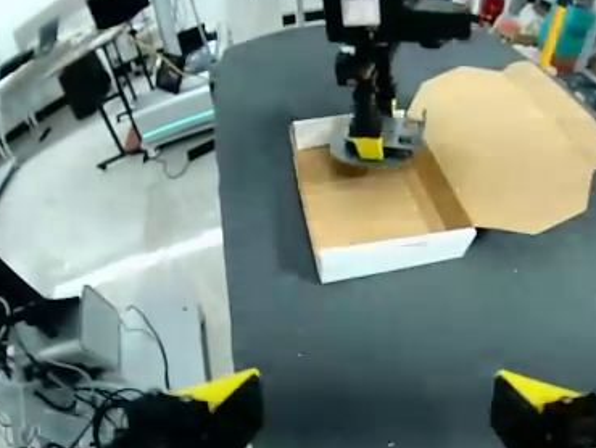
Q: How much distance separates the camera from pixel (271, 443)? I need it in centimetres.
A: 22.3
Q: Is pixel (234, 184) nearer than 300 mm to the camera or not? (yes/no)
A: No.
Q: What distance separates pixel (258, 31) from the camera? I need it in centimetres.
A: 263.2
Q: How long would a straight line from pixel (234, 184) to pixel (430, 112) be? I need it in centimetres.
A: 25.4
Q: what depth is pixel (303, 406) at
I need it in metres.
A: 0.239
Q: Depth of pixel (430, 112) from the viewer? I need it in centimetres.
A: 37.1
